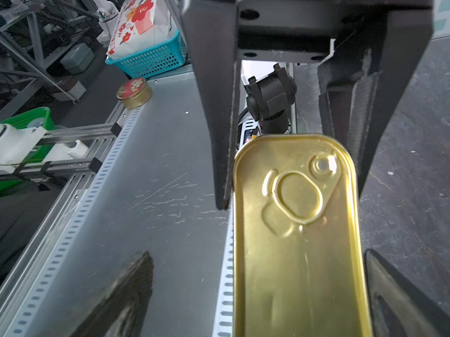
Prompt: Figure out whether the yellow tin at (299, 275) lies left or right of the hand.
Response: right

